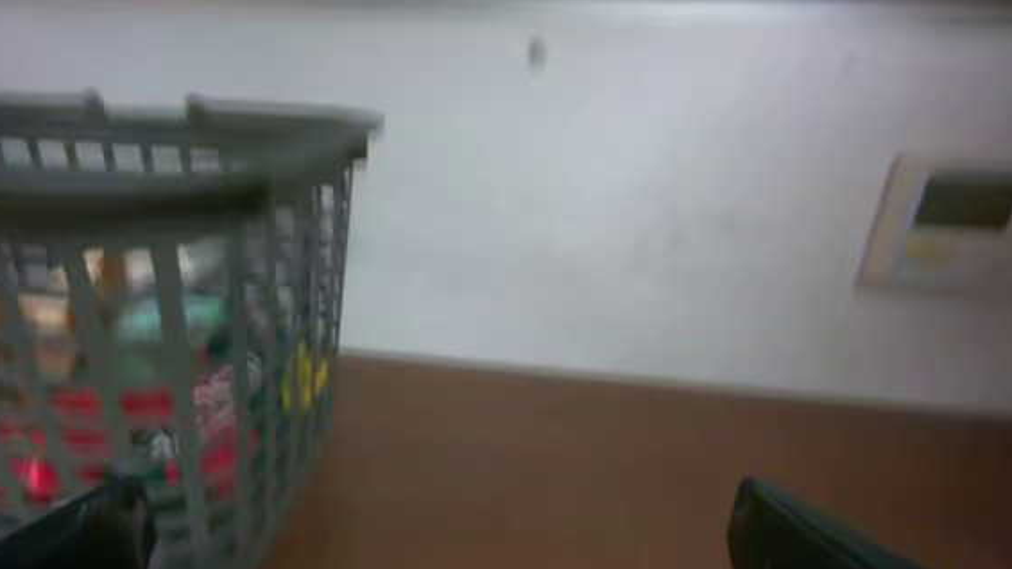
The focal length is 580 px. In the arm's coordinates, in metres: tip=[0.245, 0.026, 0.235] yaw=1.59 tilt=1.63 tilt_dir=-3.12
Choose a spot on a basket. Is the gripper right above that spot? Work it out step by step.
Basket: at (235, 170)
Where the gripper would land: below the picture
Error right in the picture ~ -0.090 m
Error up in the picture ~ 0.170 m
Picture right, in the arm's axes = (cos(yaw), sin(yaw)) = (cos(1.59), sin(1.59)) = (-0.019, 1.000)
Picture up, in the arm's axes = (-sin(yaw), cos(yaw)) = (-1.000, -0.019)
Move = error right * picture right + error up * picture up = -0.090 * (-0.019, 1.000) + 0.170 * (-1.000, -0.019) = (-0.168, -0.093) m
Target = tip + move = (0.245, 0.026) + (-0.168, -0.093) = (0.077, -0.067) m
Length of the move = sqrt((-0.168)**2 + (-0.093)**2) = 0.192 m
Lined up (within 0.02 m)? 0.192 >= 0.02, so no
